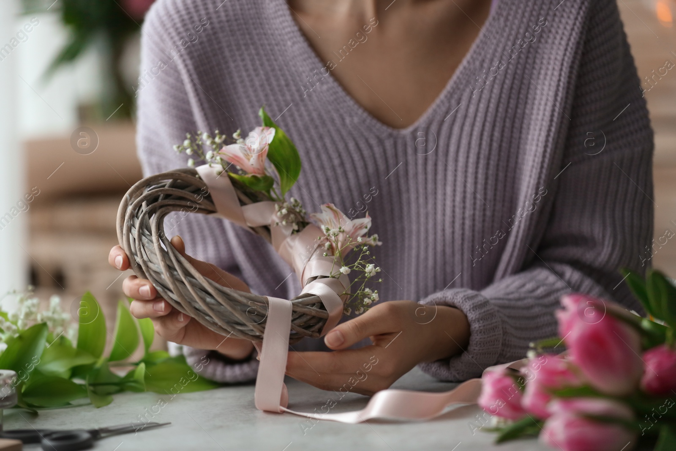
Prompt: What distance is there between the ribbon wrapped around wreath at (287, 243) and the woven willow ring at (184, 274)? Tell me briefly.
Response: Straight line: 13.1 centimeters.

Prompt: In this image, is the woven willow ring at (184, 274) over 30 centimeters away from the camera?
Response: yes

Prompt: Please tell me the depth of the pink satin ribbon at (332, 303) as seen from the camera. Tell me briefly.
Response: 77.1 centimeters, roughly.

